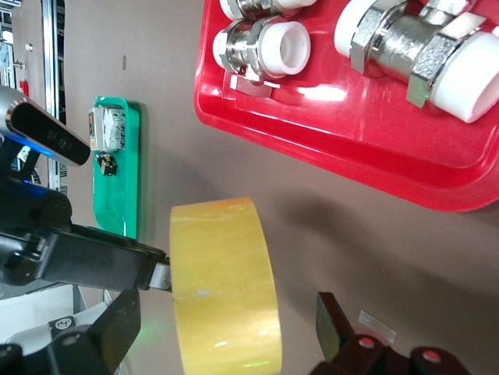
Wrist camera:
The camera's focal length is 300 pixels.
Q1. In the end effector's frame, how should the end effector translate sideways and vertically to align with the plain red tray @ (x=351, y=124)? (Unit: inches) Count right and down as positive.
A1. 3.6, -4.0

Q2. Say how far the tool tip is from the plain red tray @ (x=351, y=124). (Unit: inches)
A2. 6.5

